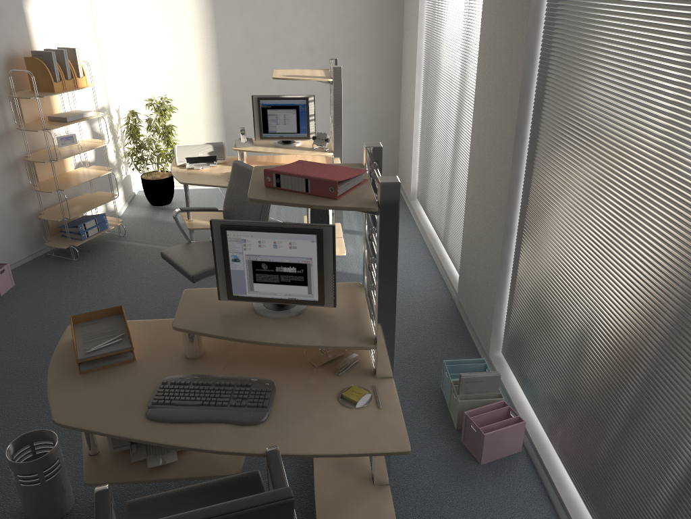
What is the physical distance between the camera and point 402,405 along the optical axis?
3.40 meters

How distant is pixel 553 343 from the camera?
115 inches

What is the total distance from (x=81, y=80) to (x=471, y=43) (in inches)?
123

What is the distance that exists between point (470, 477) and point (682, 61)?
2030 mm

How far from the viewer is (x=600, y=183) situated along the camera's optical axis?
2402 millimetres

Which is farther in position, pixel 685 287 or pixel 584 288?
pixel 584 288

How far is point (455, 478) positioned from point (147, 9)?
5363 millimetres

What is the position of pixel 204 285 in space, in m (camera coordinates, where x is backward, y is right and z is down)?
(-4.72, -1.11, 0.20)

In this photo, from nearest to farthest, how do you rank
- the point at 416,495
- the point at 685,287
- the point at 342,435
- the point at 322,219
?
the point at 685,287 → the point at 342,435 → the point at 416,495 → the point at 322,219

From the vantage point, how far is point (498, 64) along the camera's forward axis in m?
3.37

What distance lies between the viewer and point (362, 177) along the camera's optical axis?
2.35m

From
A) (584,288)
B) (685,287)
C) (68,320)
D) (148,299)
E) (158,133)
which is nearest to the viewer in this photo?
(685,287)

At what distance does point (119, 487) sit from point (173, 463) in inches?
17.8

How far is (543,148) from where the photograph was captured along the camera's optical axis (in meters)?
2.95

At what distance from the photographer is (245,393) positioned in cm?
231

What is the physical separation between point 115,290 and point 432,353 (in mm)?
2503

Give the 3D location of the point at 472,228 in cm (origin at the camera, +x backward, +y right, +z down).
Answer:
(-400, 85, -21)

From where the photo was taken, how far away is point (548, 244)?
294 centimetres

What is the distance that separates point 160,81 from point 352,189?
4778 millimetres

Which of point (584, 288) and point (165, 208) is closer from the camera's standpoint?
point (584, 288)

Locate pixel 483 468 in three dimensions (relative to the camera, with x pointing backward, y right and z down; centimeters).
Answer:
(-297, 69, 104)

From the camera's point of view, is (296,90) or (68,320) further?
(296,90)

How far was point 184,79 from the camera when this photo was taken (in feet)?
20.8
